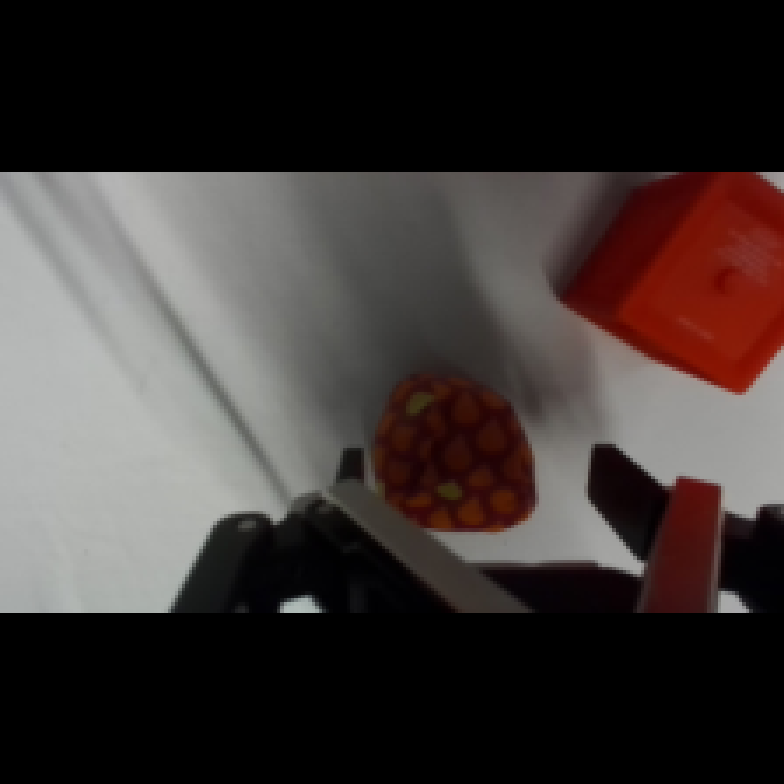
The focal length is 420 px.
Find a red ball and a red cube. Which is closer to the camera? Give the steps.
Red ball: at (453, 456), depth ≈ 16.0 cm
Red cube: at (691, 281), depth ≈ 13.9 cm
Depths: 13.9 < 16.0
Closer: red cube
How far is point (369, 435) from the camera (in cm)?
20.4
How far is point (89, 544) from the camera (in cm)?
22.3
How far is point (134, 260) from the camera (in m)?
0.18
